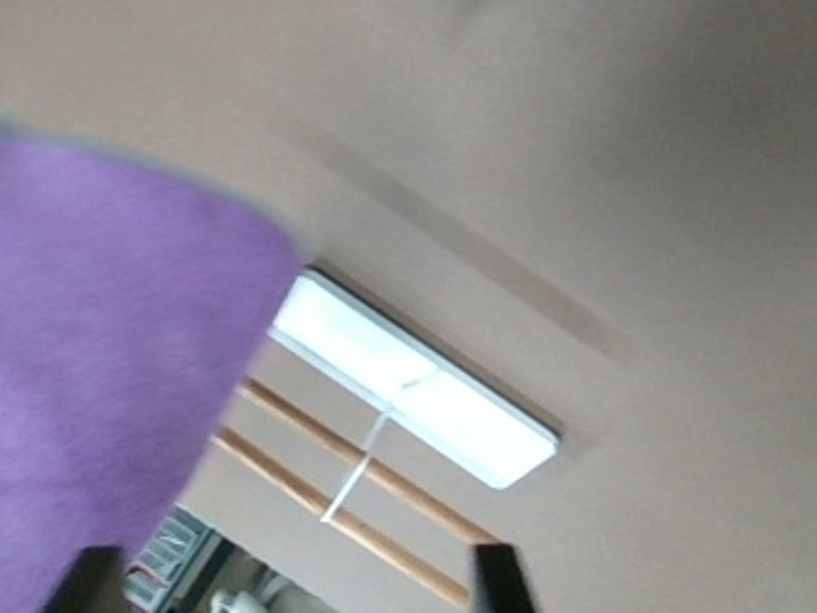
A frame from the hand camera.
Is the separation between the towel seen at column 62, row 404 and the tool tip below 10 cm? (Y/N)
Y
